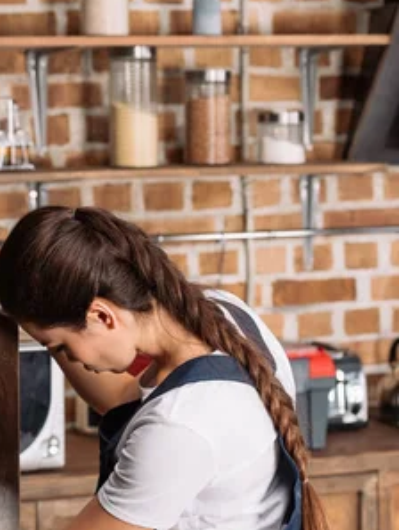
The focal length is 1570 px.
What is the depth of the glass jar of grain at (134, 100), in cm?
373.2
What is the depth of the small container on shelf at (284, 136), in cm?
384.8
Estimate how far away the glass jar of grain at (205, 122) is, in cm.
378.3
